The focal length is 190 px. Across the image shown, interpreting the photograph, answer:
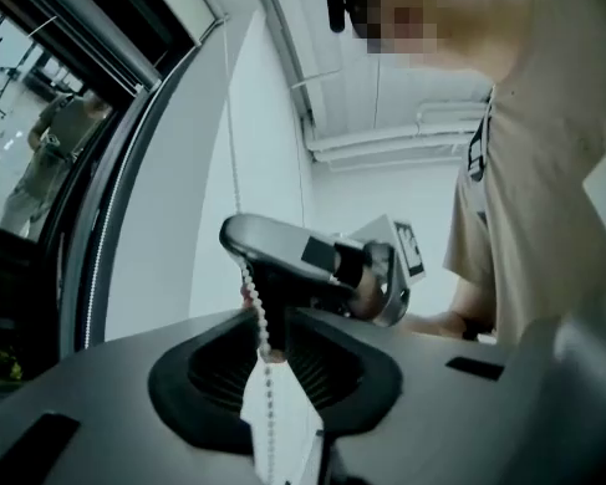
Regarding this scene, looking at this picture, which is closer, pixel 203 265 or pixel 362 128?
pixel 203 265

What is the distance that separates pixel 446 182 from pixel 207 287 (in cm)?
231.5

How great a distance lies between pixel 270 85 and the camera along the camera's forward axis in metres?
0.636

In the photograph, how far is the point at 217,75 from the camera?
33.3 centimetres

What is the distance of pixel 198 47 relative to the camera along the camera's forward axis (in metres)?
0.434

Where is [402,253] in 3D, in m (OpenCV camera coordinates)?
(0.092, 0.011, 0.169)

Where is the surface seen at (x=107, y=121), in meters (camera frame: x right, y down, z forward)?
(-0.545, -0.332, 0.291)

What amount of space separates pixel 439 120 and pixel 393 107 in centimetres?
45.2

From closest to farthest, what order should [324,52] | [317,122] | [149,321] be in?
[149,321] < [324,52] < [317,122]

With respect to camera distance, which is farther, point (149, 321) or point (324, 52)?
point (324, 52)

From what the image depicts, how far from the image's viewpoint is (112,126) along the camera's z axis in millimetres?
272

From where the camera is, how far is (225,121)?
29.6 cm

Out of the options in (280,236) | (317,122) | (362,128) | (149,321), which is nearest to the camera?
(280,236)

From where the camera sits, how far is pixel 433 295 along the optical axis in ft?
5.093

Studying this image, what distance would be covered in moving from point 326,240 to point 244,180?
30.2 centimetres

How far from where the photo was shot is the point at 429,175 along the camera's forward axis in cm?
176.6

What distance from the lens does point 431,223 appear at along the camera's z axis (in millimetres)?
1687

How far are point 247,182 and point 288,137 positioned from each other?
62.4cm

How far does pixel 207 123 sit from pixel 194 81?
26.2 cm

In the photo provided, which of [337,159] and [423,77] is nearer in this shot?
[423,77]

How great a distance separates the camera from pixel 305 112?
1581 mm

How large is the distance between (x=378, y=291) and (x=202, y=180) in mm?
275

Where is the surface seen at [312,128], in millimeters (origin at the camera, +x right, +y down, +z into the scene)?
(118, -1048, 1563)
